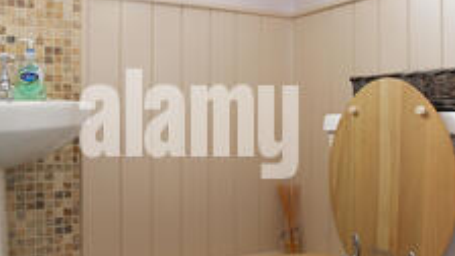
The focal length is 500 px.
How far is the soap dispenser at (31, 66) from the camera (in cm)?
142.5
